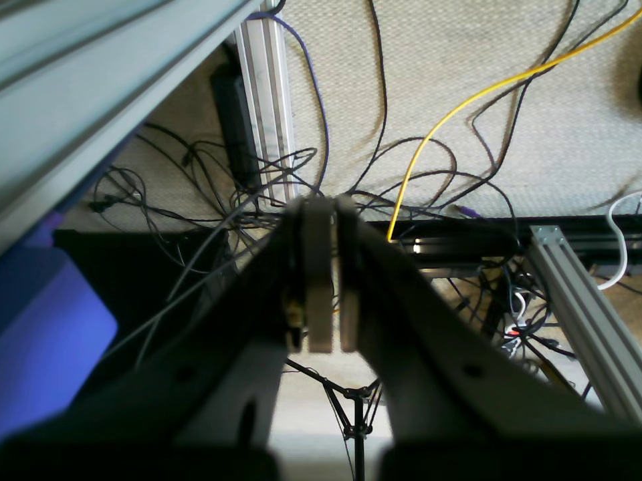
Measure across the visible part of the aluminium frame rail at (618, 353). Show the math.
Real size ≈ 8.4 cm
Opposite edges: (586, 373), (637, 342)
Apparent size = √((637 − 586)² + (373 − 342)²) = 60 px
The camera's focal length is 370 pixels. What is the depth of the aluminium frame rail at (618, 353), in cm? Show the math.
Depth = focal length × real size ÷ apparent size = 370 × 8.4 ÷ 60 = 51.8 cm
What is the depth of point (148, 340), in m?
0.642
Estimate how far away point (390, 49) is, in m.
0.554
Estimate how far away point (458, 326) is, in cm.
6.9
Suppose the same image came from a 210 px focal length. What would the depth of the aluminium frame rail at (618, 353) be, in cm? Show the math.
Depth = focal length × real size ÷ apparent size = 210 × 8.4 ÷ 60 = 29.4 cm
